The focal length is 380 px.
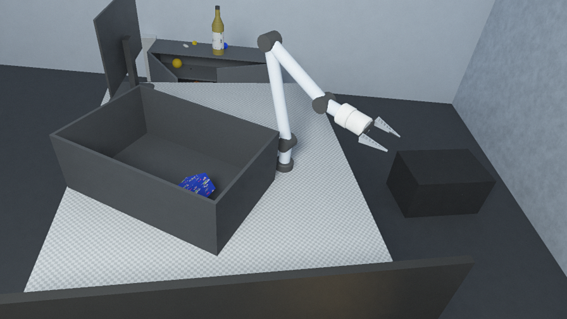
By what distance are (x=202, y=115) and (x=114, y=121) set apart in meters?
0.321

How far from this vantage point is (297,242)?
1.200 metres

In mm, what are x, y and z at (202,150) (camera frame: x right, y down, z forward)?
(-320, -34, 1492)

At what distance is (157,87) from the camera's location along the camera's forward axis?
1.888m

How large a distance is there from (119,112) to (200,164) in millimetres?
351

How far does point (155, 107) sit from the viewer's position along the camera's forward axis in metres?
1.472

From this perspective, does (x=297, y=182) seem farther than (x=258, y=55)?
No

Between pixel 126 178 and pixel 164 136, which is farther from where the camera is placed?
pixel 164 136

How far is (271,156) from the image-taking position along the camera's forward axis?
51.07 inches

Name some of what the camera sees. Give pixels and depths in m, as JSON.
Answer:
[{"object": "monitor", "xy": [119, 45], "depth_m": 1.597}]

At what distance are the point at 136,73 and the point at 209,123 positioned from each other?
0.608 meters

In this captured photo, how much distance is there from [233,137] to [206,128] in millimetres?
118

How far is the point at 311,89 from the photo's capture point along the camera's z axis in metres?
1.229

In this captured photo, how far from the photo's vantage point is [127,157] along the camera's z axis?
144.3cm

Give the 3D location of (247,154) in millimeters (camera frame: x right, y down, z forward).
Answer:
(-135, -20, 1397)

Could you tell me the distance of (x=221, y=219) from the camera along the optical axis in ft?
3.505

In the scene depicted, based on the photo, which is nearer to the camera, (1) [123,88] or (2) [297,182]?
(2) [297,182]

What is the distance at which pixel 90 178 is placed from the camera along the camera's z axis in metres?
1.199
